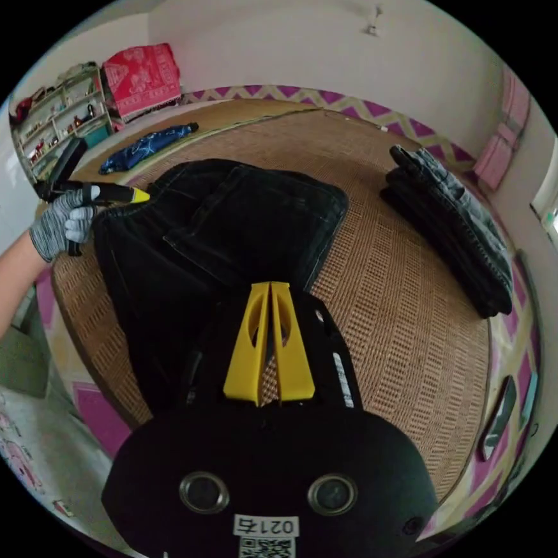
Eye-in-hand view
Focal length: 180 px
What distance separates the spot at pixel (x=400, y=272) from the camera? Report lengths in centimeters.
Around 30.6 centimeters.

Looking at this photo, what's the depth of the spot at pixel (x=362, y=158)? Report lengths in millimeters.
Around 586 millimeters.

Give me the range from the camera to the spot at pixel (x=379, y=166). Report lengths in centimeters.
Around 56.9 centimeters.

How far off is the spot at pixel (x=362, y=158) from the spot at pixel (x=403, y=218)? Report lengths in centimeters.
Around 37.1 centimeters.

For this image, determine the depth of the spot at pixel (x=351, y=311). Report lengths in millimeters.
Around 263 millimeters.

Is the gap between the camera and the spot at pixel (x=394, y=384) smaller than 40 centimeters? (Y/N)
Y.

